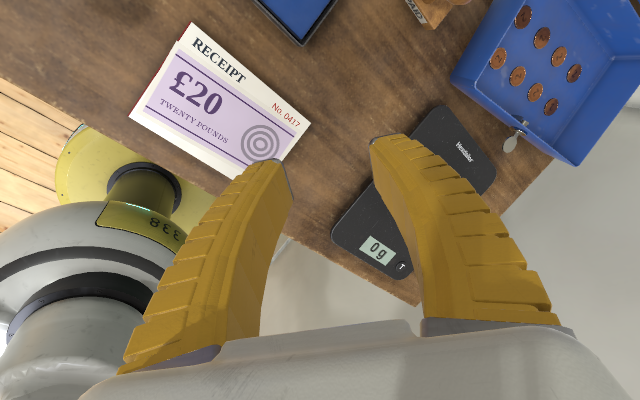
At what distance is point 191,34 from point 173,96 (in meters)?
0.06

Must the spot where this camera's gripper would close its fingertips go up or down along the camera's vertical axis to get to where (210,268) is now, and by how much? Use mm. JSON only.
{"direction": "down", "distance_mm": 35}

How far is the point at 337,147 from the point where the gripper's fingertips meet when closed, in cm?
19.8

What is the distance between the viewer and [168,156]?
0.30 m

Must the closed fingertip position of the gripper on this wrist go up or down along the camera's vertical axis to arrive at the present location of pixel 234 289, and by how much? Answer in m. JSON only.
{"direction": "down", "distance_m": 0.040}

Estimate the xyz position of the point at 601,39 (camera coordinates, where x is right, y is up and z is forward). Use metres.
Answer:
(0.381, 0.218, 0.411)

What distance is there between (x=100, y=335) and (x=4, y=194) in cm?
106.8

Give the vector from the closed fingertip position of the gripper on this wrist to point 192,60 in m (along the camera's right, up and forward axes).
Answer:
(-0.118, 0.109, 0.101)

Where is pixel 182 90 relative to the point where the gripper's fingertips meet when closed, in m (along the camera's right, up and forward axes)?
(-0.130, 0.085, 0.108)

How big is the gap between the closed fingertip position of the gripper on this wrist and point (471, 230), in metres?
0.10

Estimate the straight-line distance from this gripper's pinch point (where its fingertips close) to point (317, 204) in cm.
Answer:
21.7

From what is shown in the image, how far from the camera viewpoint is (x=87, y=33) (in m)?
0.24

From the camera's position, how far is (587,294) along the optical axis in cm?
52.8

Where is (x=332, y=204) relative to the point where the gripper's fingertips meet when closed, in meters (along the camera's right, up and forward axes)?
(0.011, -0.020, 0.223)

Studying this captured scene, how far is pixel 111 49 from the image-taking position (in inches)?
10.01

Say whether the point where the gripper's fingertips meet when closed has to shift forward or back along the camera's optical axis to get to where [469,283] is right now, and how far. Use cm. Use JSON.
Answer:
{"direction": "back", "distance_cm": 10.2}

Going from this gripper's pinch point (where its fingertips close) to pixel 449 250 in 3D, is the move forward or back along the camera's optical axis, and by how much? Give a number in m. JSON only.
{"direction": "back", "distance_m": 0.091}

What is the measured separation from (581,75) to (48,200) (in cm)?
149.5

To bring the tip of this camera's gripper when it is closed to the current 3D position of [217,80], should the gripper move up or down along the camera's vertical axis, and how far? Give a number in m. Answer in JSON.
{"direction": "up", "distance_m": 0.096}

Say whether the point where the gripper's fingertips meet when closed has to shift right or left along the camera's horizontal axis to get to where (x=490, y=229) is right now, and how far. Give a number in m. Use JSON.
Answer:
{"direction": "right", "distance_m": 0.039}
